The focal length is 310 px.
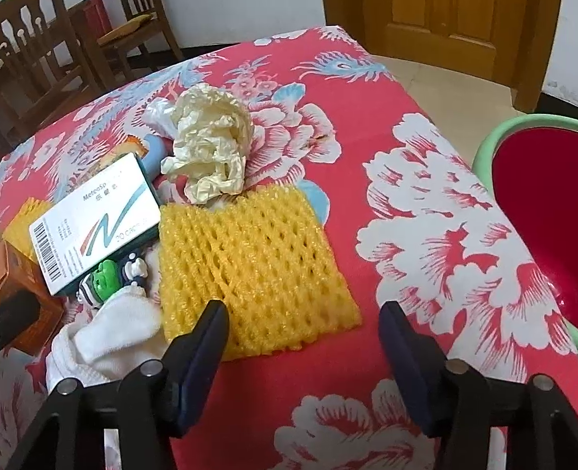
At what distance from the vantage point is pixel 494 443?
0.270ft

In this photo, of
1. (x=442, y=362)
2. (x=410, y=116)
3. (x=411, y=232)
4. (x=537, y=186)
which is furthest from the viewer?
(x=537, y=186)

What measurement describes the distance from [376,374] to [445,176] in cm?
11.7

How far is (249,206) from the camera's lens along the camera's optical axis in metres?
0.149

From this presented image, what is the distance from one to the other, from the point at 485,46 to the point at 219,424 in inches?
62.00

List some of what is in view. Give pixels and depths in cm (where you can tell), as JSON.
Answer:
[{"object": "small toy", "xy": [105, 282], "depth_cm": 14.0}, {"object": "yellow foam fruit net", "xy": [252, 267]}, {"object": "white sock", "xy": [105, 342], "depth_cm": 9.9}]

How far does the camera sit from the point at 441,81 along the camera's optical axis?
1.147 meters

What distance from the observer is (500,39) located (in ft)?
3.035

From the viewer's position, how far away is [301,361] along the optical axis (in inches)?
4.76

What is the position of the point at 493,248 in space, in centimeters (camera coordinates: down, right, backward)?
(0.7, 10.2, -13.0)

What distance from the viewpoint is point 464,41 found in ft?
3.401

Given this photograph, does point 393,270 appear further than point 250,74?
No

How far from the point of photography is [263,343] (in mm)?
122

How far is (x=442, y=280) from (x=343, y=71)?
8.37 inches

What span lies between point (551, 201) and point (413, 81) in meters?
1.132

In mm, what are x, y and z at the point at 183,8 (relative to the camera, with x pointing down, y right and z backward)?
(-1308, -640, -1376)

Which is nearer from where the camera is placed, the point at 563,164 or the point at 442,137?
the point at 442,137

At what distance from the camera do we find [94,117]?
1.030 feet
